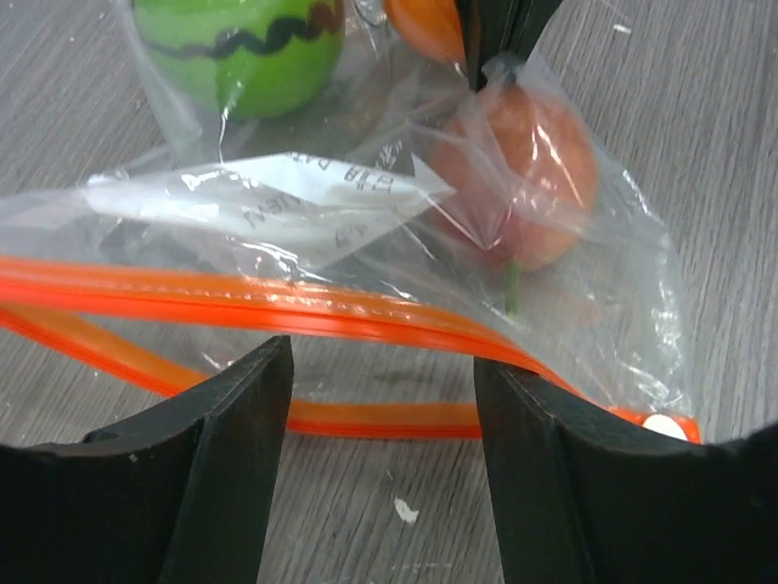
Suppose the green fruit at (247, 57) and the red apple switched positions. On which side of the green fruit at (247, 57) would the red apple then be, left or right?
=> left
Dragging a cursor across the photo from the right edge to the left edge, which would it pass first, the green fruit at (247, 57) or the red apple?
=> the red apple
